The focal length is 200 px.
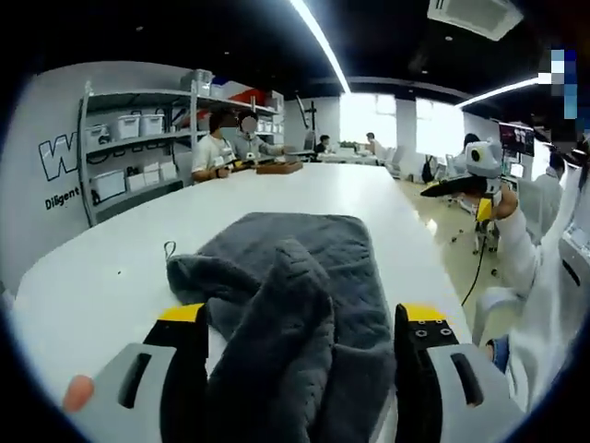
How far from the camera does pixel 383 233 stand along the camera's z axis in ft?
1.394

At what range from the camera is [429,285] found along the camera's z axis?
0.247 metres

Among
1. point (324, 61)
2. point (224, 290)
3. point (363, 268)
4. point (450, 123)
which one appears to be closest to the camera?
point (224, 290)

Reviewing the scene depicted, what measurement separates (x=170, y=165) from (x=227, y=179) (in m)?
1.616

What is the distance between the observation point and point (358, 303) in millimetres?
229

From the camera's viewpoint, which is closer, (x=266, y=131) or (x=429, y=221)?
(x=429, y=221)

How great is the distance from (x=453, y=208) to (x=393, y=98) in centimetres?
383.5

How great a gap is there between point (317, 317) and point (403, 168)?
6243mm

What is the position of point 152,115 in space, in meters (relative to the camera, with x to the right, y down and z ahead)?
(-1.607, -1.159, 1.457)

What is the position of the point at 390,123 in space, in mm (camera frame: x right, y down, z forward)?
(2809, -3001, 4965)

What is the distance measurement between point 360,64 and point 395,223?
191.91 inches

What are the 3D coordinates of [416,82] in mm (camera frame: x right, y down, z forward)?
(3280, -3865, 3663)

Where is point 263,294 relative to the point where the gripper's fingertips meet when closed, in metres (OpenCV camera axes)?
(-0.031, 0.019, 0.048)

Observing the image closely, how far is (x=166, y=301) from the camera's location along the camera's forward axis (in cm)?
22.6

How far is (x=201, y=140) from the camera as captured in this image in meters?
1.368

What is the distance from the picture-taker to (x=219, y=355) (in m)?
0.161

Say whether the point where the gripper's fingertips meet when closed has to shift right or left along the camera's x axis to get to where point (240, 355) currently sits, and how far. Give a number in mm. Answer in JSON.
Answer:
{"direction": "left", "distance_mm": 46}

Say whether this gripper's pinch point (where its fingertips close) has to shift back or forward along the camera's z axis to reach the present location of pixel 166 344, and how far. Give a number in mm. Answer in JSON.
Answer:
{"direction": "back", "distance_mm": 66}

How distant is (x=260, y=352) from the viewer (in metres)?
0.133

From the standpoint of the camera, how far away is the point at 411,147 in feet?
16.150

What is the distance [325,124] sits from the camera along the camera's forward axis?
18.759 feet

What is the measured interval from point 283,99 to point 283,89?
356 millimetres

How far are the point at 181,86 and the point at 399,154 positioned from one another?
4275 mm

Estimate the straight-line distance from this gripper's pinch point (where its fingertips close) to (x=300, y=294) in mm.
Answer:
53

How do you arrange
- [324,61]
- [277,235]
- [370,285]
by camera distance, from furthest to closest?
[324,61], [277,235], [370,285]

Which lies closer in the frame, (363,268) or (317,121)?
(363,268)

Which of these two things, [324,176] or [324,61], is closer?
[324,176]
